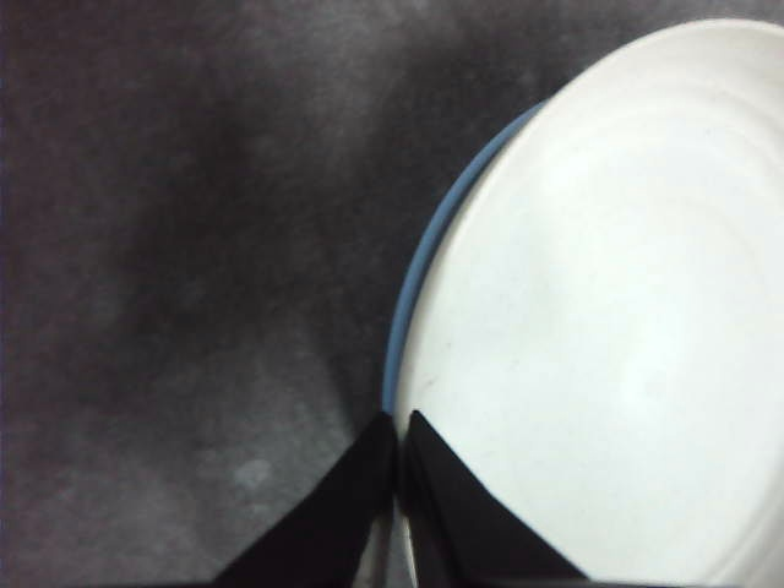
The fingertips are 0.04m off the work surface.
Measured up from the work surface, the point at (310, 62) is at 0.00m.
